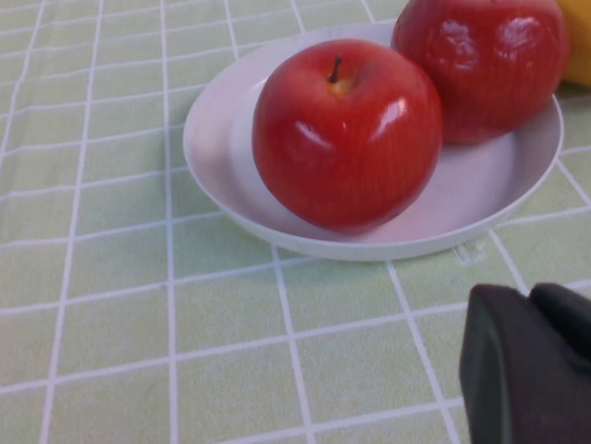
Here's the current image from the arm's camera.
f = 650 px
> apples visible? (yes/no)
yes
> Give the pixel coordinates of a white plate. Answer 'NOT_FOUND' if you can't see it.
(221, 135)
